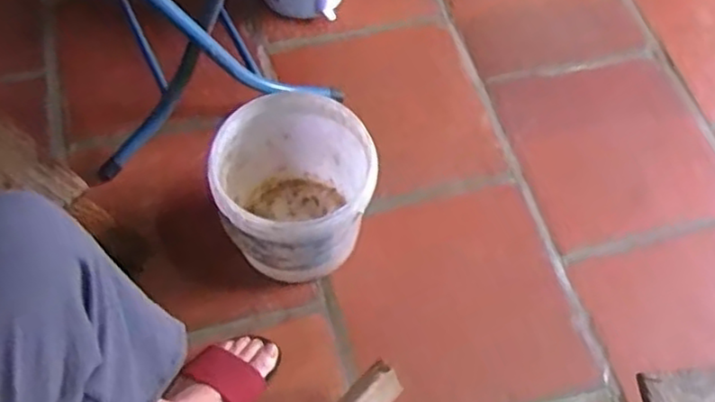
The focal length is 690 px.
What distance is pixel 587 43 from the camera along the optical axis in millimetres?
1277

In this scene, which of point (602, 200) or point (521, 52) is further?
point (521, 52)

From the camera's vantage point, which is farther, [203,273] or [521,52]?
[521,52]

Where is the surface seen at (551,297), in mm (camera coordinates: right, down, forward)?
(276, 138, 979)

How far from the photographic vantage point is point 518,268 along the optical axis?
1000 mm

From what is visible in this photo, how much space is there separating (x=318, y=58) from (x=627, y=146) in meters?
0.540

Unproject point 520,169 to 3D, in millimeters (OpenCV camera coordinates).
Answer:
(259, -50, 1098)

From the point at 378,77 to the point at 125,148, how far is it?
0.431m

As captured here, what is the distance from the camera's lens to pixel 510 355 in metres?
0.964

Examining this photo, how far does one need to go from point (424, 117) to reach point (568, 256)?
1.056ft

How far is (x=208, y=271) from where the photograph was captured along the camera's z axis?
1.006 m

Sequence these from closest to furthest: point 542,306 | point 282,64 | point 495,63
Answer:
point 542,306
point 282,64
point 495,63

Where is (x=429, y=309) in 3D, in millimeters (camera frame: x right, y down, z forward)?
(105, 158, 1005)

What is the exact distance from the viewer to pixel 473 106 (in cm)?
112.8

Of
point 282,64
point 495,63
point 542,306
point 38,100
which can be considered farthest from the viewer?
point 495,63

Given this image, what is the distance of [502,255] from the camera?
3.313 ft

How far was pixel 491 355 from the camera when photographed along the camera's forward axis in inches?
38.21

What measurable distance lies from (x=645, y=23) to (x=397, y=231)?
62.0 centimetres

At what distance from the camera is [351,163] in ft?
3.295

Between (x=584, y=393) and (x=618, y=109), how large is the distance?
0.491 m

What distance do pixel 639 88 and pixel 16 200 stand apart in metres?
1.024

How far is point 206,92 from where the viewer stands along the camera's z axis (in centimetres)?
116.0

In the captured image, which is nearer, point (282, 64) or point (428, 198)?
point (428, 198)
